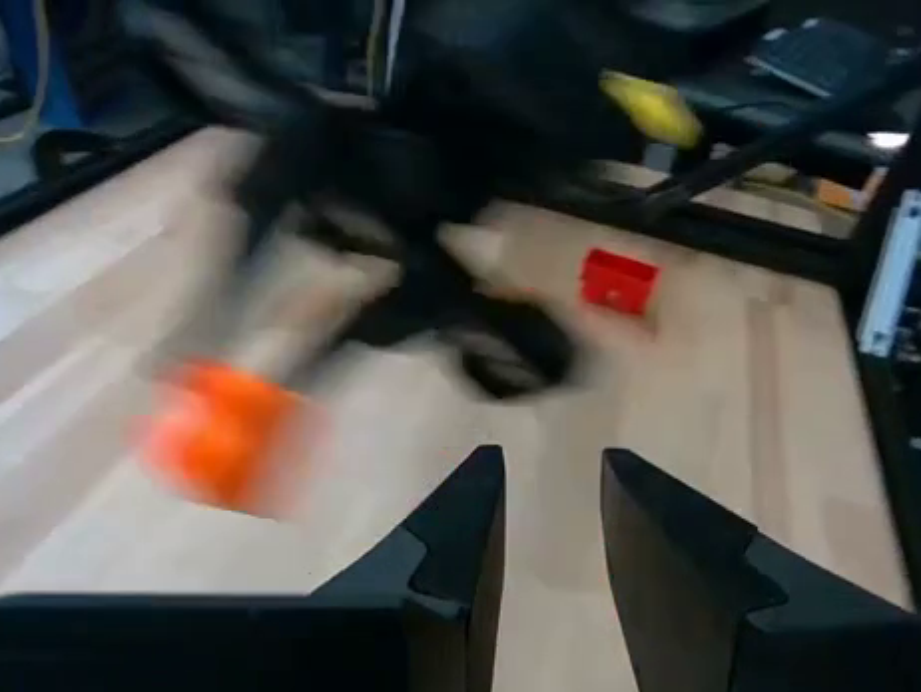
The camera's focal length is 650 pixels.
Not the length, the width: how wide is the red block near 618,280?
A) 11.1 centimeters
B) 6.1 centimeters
B

